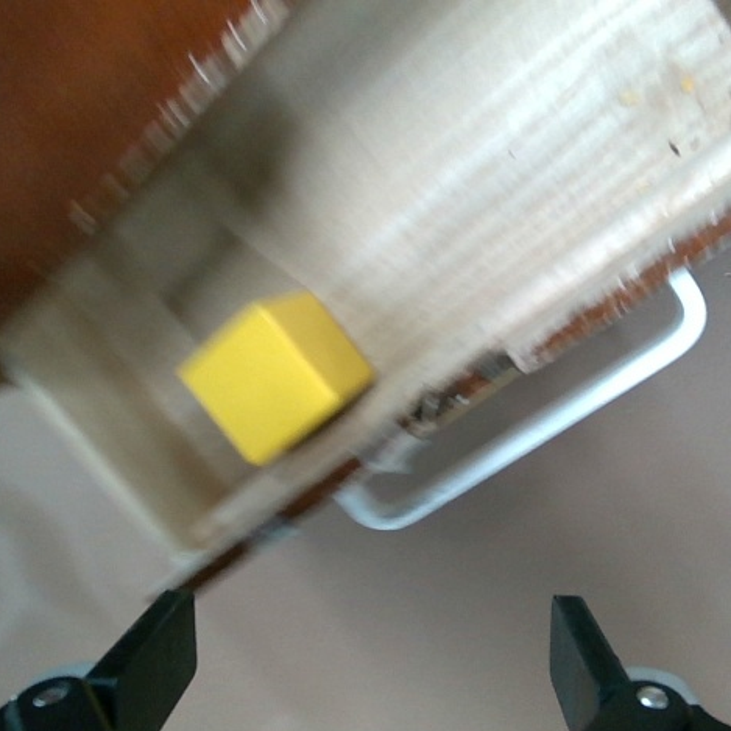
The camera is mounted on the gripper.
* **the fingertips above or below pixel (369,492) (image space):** below
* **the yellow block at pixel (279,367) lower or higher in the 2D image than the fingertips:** higher
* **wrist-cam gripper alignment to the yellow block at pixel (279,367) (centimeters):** left: 4 and up: 6
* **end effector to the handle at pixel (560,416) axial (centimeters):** 8
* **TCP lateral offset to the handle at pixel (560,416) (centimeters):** right: 7
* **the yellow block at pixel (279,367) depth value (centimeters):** 23
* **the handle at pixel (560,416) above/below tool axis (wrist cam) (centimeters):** up: 4
